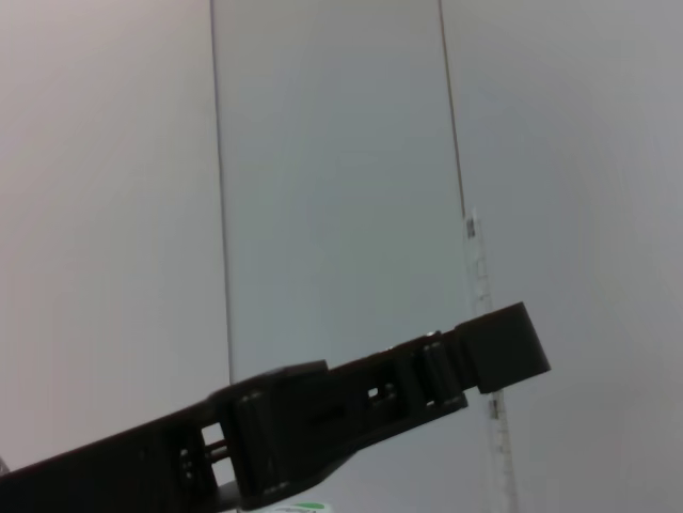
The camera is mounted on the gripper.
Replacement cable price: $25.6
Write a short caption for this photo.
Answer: Black jointed device before pale panels
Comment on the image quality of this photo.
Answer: The image is somewhat soft and hazy, with the dark object in shadow against a pale background.
Given the spot at pixel <571, 115> and the spot at pixel <417, 232>, return the one closer to the camera.
Answer: Closer: the spot at pixel <571, 115>
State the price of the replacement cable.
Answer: $25.6
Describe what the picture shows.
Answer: A black jointed mechanical part extends diagonally from the lower left in front of a pale, panelled surface with thin seams and a narrow whitish strip.
quick q: the spot at pixel <531, 451> farther from cam than the spot at pixel <374, 129>? Write 1 for yes and 0 for no.
Answer: 0
Need depth of the spot at pixel <553, 57> from the camera.
Answer: Its depth is about 496 millimetres.
What's the depth to the thin vertical strip at <479, 289>?
Answer: 540 millimetres, roughly.
